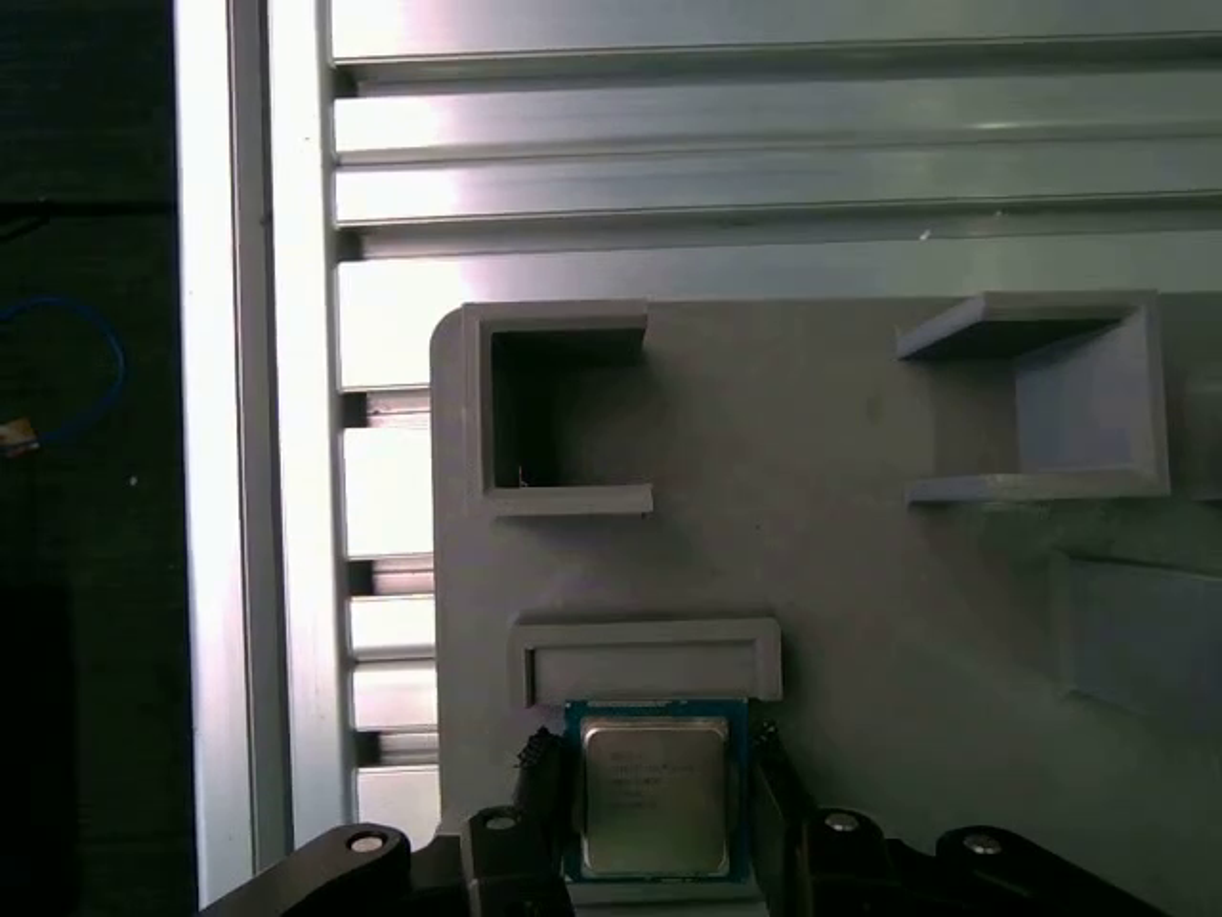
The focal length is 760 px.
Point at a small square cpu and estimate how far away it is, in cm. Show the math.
Location: (663, 765)
Endpoints: (655, 703), (655, 879)
Size in the image = 879 - 703 = 176 px
Actual size ≈ 3.3 cm
Depth = focal length * actual size / size in the image = 760 * 3.3 / 176 = 14.2 cm
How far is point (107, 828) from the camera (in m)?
1.02
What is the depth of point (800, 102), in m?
0.18
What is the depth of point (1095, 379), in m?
0.15
